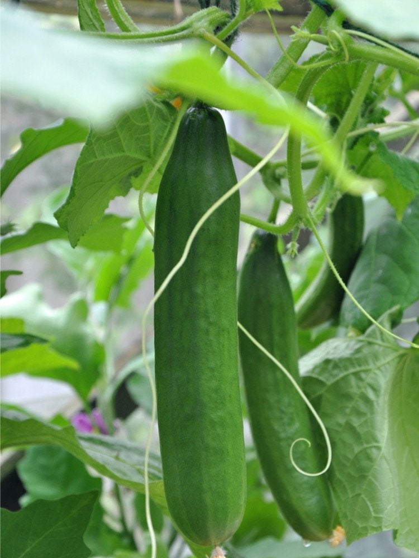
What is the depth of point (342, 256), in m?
0.729
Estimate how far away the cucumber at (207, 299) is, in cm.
43.3
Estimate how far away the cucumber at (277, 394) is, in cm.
58.1
